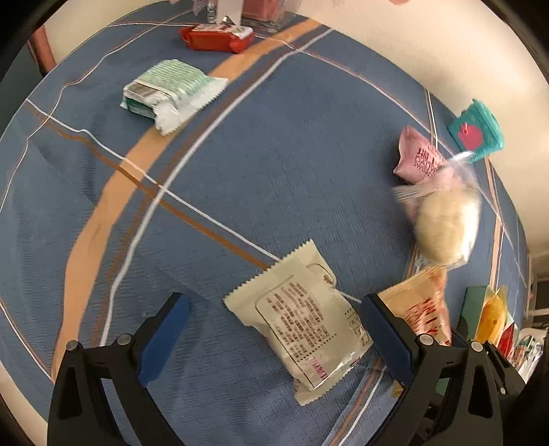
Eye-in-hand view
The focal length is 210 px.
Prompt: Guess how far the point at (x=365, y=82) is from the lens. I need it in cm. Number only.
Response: 18.2

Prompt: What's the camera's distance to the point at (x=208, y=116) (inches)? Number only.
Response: 5.3

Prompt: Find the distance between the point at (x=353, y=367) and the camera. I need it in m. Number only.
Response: 0.121

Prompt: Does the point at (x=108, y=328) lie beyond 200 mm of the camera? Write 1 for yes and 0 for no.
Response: 0

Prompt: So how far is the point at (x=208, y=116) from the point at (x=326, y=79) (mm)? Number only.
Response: 130

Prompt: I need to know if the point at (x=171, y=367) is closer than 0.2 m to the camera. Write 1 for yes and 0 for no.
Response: 1

